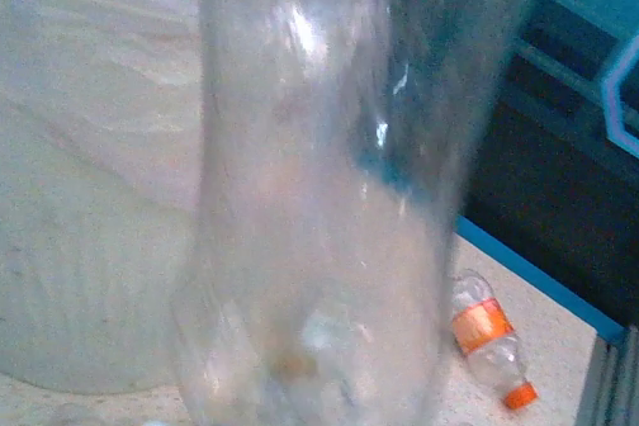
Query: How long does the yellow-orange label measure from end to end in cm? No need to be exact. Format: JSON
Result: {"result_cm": 6}
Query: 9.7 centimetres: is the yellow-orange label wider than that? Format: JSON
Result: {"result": false}
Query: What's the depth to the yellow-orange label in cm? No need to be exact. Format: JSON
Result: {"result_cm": 51}
